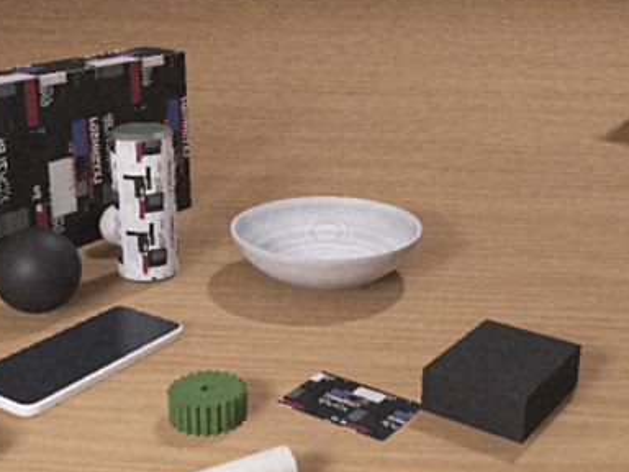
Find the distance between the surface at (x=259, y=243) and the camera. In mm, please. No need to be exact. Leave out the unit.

887

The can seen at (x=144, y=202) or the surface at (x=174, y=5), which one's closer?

can seen at (x=144, y=202)

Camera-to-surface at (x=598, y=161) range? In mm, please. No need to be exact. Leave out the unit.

1235

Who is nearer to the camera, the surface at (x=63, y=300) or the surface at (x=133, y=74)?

surface at (x=63, y=300)

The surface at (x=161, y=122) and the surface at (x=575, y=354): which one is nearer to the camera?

surface at (x=575, y=354)

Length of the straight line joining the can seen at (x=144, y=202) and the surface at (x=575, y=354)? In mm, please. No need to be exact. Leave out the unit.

381

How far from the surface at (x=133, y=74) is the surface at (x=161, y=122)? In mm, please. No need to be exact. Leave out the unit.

63

